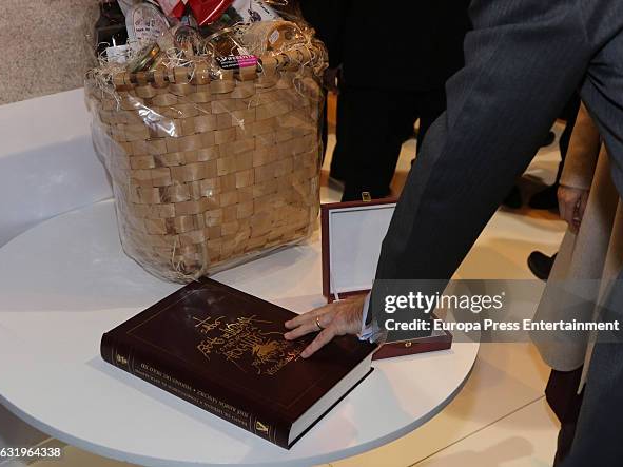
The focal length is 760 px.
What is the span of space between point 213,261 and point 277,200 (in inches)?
5.1

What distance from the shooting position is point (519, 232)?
8.68 ft

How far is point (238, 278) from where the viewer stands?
3.70 feet

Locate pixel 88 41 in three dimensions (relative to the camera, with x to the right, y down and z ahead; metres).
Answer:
(-0.34, -0.30, 1.18)

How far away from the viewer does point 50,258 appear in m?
1.16

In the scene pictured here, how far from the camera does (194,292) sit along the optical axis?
1048mm

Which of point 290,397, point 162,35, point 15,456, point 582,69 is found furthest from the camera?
point 15,456

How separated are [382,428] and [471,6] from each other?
470 mm

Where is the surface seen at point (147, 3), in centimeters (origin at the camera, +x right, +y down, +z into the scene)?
(-22, -31, 103)

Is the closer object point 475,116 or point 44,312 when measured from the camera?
point 475,116

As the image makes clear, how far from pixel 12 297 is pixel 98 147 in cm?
25

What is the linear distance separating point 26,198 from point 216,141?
0.42 metres

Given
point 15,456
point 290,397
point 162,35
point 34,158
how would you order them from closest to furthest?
point 290,397
point 162,35
point 34,158
point 15,456

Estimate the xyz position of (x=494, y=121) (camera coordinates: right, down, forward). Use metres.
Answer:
(0.17, -0.11, 0.72)

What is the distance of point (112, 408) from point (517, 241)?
1.94 meters

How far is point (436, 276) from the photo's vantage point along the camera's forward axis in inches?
33.7

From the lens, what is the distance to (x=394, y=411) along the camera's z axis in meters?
0.90

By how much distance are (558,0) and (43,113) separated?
3.02ft

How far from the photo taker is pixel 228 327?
3.22 ft

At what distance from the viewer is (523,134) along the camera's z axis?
727 mm

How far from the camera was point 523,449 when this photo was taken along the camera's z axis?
170 cm

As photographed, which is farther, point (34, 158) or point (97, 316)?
point (34, 158)

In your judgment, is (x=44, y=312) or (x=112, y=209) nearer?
(x=44, y=312)
